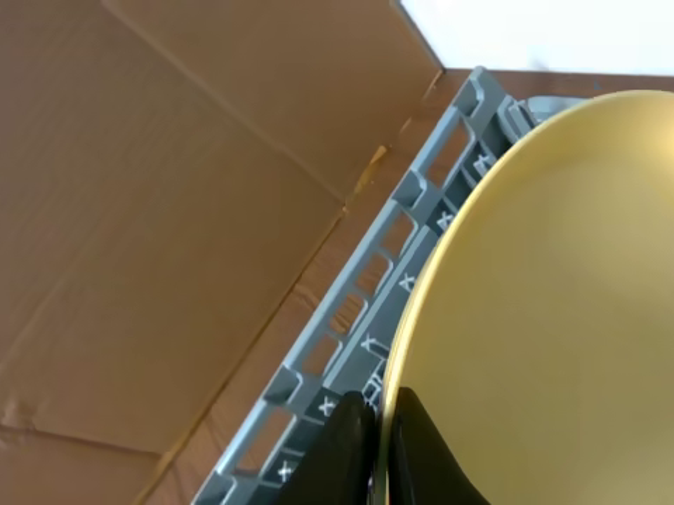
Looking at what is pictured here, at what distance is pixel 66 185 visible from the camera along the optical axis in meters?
0.41

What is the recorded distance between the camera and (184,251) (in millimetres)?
487

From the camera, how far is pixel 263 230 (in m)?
0.53

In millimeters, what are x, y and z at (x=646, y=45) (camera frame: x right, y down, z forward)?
(245, -164, 340)

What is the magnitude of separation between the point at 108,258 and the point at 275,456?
9.63 inches

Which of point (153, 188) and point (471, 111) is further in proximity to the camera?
point (153, 188)

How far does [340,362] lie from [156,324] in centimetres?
23.1

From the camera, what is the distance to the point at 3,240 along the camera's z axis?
1.320 ft

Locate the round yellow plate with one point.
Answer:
(622, 309)

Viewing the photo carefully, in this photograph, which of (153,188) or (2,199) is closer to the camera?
(2,199)

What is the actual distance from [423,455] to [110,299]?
463mm

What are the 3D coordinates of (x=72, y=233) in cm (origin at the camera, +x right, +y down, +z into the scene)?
(-23.7, -1.7, 42.7)

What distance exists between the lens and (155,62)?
1.349 feet

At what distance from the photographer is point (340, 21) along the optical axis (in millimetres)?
485

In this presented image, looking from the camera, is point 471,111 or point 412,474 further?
point 471,111

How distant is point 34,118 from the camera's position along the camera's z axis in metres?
0.38

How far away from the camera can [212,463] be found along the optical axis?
515 mm

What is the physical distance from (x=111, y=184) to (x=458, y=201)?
12.36 inches
